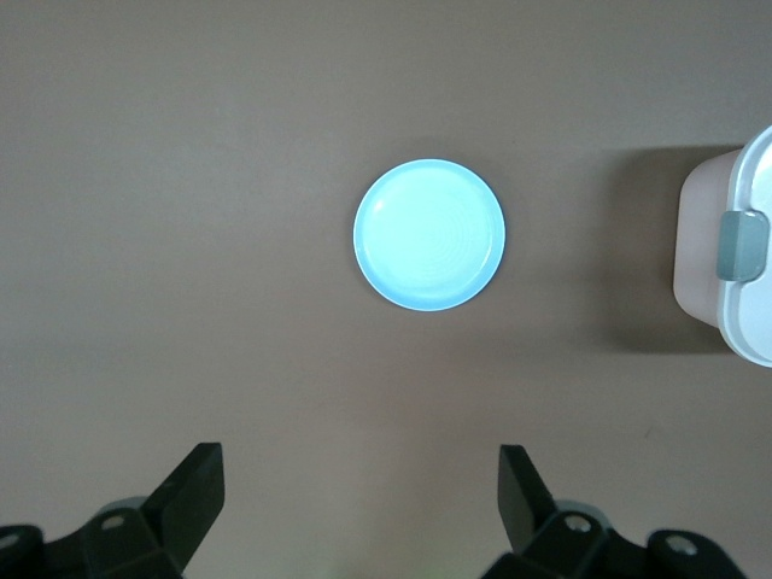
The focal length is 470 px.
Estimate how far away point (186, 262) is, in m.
0.612
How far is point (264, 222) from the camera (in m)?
0.599
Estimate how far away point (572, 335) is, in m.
0.604
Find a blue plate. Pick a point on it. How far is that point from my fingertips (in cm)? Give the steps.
Where the fingertips would meet: at (360, 471), depth: about 16.4 cm
Blue plate: at (430, 220), depth: about 58.4 cm
Ahead = object depth - fingertip depth = 58.4 - 16.4 = 42.0 cm
Right of the fingertips: about 6.0 cm
Down from the fingertips: about -15.5 cm
Straight-line distance = sqrt(ahead^2 + right^2 + down^2) = sqrt(42.0^2 + 6.0^2 + (-15.5)^2) = 45.2 cm
